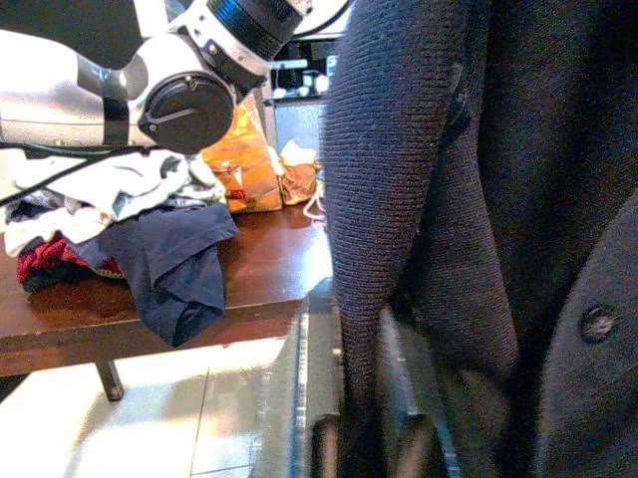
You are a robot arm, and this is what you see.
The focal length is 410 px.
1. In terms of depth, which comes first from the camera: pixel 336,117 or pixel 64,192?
pixel 336,117
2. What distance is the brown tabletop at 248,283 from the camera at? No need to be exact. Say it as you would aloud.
sixty-five centimetres
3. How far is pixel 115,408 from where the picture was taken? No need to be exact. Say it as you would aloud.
one hundred nineteen centimetres
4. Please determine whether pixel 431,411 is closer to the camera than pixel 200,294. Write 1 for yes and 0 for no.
1
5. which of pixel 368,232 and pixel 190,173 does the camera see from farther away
pixel 190,173
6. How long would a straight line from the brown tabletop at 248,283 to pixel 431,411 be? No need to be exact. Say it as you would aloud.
sixty centimetres
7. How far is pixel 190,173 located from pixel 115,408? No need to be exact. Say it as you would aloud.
eighty-nine centimetres
